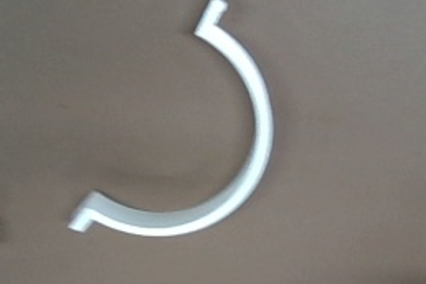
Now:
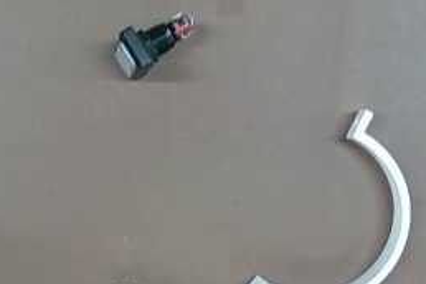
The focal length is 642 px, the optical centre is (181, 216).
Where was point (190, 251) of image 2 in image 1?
[14, 161]
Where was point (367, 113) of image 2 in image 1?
[219, 3]
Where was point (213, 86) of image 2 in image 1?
out of view
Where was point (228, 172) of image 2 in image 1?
[52, 69]
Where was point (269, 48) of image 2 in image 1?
out of view
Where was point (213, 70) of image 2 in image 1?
out of view
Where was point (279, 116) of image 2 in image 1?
out of view
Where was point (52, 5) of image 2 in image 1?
out of view
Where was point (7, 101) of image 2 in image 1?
out of view
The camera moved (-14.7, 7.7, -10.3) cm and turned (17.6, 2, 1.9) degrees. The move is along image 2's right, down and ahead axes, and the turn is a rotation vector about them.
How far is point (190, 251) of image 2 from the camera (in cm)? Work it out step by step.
In image 1: (14, 161)
Lens distortion: small
Corrected for the turn = (14, 161) rotated by (-17.6, -2, -1.9) degrees = (-13, 367)
Parallax in x = -13 − 190 = -203 px
Pixels from centre = -13 − 181 = -194 px
Depth = (focal length × move right − pixels from centre × move ahead) / parallax = (642 × (-14.7) − (-194) × (-10.3)) / (-203) = (-9437.4 − 1998.2) / (-203) = -11435.6 / (-203) = 56.3 cm
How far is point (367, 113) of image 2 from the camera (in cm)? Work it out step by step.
In image 1: (219, 3)
Lens distortion: small
Corrected for the turn = (219, 3) rotated by (-17.6, -2, -1.9) degrees = (191, 207)
Parallax in x = 191 − 367 = -176 px
Pixels from centre = 191 − 181 = 10 px
Depth = (focal length × move right − pixels from centre × move ahead) / parallax = (642 × (-14.7) − 10 × (-10.3)) / (-176) = (-9437.4 − (-103)) / (-176) = -9334.4 / (-176) = 53.0 cm
